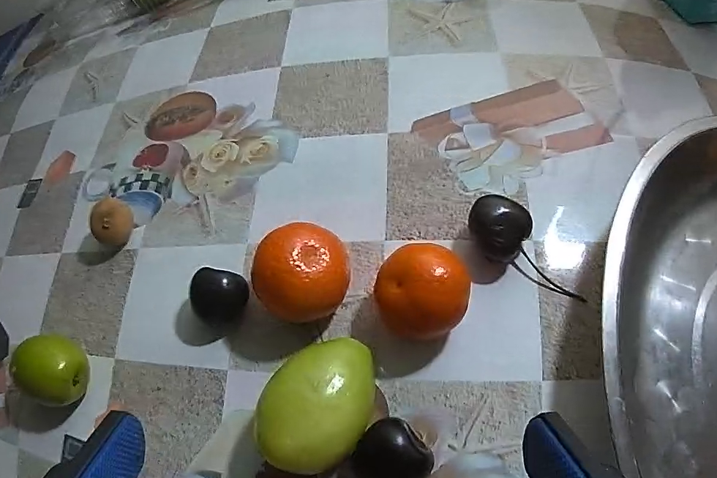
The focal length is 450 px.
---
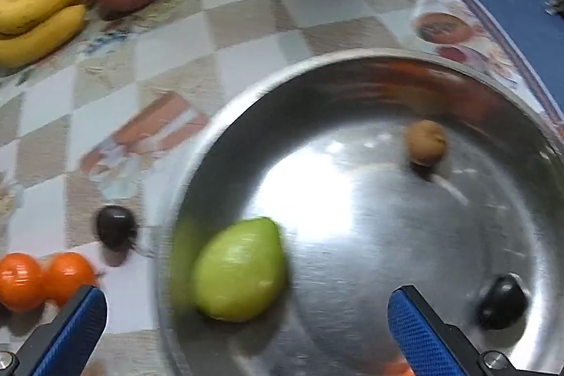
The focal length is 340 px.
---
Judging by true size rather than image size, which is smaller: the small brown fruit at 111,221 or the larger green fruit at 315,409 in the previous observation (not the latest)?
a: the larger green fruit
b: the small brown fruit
b
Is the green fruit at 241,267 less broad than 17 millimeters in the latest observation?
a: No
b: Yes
a
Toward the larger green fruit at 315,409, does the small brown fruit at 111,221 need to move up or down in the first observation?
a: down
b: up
a
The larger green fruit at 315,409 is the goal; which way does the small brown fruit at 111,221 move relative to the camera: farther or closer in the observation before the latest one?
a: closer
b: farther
a
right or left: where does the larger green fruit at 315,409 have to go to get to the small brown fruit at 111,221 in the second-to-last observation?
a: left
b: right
a
